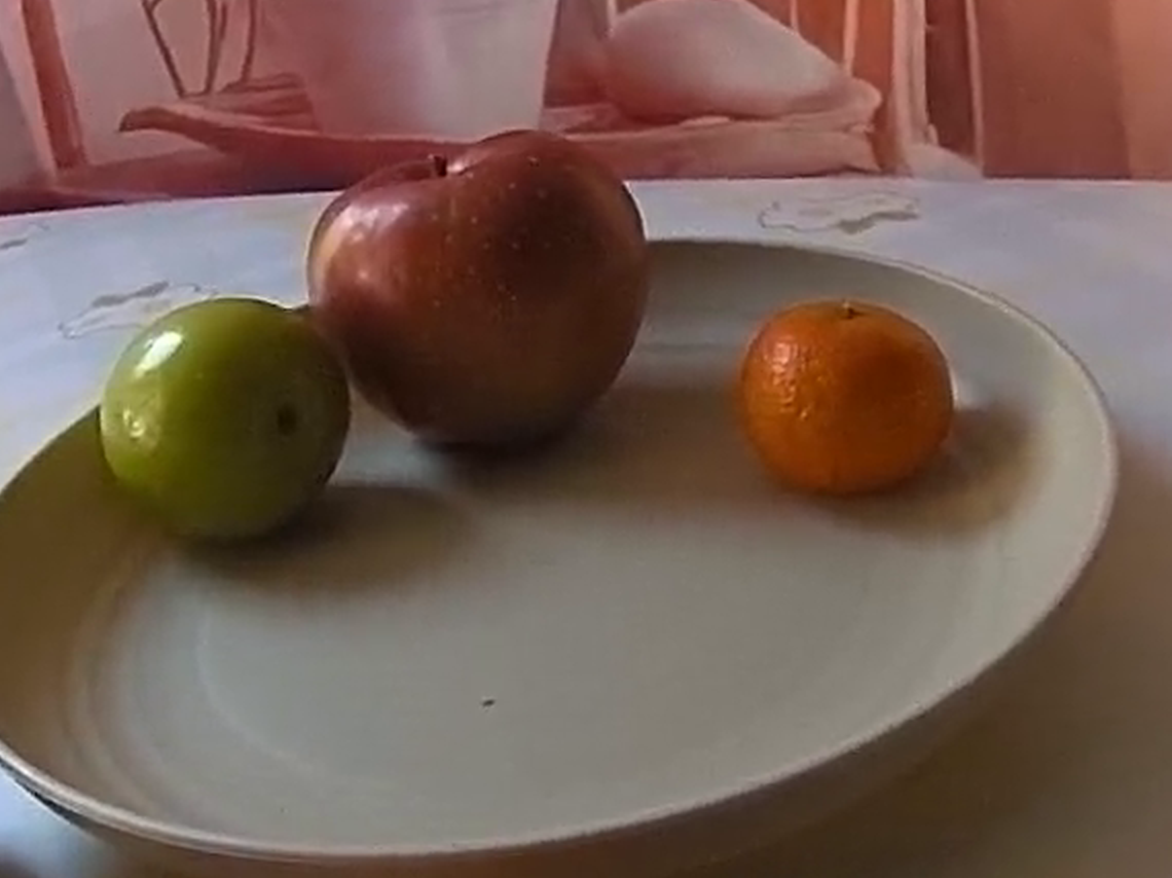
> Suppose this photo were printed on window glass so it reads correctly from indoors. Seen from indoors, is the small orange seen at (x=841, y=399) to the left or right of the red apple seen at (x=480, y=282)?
right
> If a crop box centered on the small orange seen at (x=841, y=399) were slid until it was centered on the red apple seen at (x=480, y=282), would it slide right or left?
left
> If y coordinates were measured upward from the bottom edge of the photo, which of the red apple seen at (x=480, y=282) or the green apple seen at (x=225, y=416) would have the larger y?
the red apple
